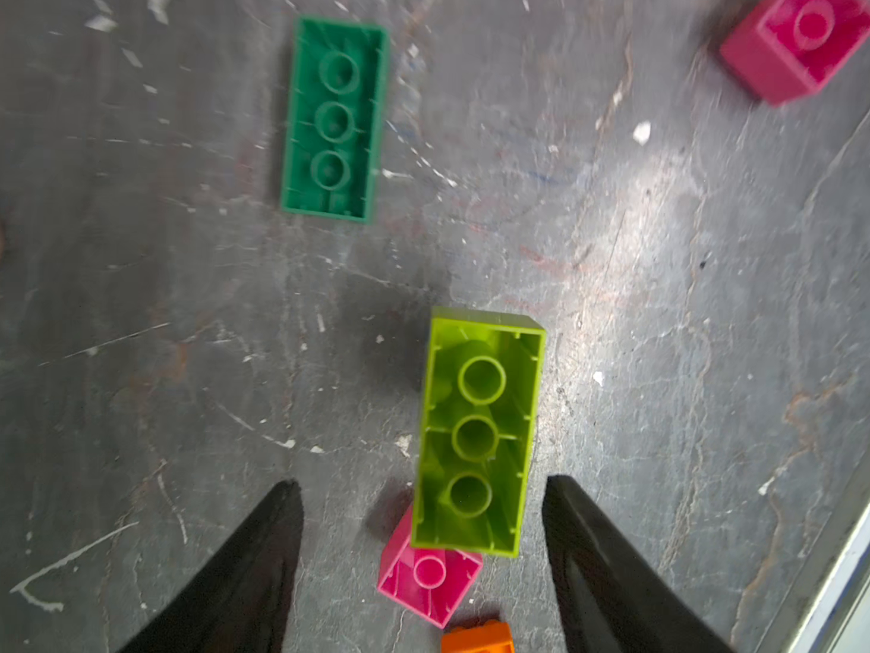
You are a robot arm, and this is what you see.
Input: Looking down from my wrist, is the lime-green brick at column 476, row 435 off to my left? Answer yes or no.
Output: No
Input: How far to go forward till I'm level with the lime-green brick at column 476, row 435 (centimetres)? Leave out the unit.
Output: 2.3
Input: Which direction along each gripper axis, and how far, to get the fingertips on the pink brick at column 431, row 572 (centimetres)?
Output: 0.4 to the right, 8.2 down, 3.1 forward
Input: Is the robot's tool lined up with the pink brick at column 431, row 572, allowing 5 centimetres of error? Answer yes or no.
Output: No
